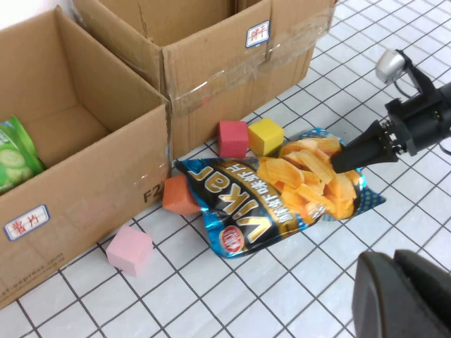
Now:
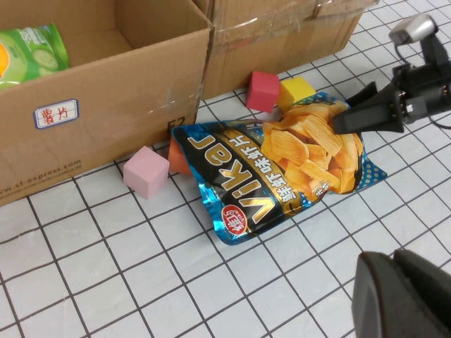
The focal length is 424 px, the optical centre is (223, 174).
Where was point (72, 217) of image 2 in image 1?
[64, 312]
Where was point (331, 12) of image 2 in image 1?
[283, 53]
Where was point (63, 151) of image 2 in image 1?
[43, 251]
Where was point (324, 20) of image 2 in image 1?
[278, 61]
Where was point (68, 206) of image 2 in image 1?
[59, 301]
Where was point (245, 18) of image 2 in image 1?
[199, 82]
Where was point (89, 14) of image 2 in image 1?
[48, 97]
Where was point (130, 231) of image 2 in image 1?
[124, 314]
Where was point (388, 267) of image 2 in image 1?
on the gripper
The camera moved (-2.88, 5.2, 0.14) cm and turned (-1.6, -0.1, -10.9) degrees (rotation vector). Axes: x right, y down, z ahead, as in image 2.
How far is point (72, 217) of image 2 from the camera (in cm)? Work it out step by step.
Same point in image 1: (64, 312)
Lens distortion: small
Corrected for the turn = (64, 312) rotated by (1.6, 0.1, 10.9) degrees = (44, 267)
Disparity in y = 267 − 217 = 50 px
Pixels from centre = 267 − 174 = 93 px
Depth = (focal length × move down − pixels from centre × move ahead) ÷ disparity = (424 × 5.2 − 93 × 0.14) ÷ 50 = (2204.8 − 13.02) ÷ 50 = 2191.78 ÷ 50 = 43.8 cm
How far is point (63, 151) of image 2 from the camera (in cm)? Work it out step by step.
Same point in image 1: (43, 251)
Lens distortion: small
Corrected for the turn = (43, 251) rotated by (1.6, 0.1, 10.9) degrees = (34, 204)
Disparity in y = 204 − 151 = 53 px
Pixels from centre = 204 − 174 = 30 px
Depth = (focal length × move down − pixels from centre × move ahead) ÷ disparity = (424 × 5.2 − 30 × 0.14) ÷ 53 = (2204.8 − 4.2) ÷ 53 = 2200.6 ÷ 53 = 41.5 cm
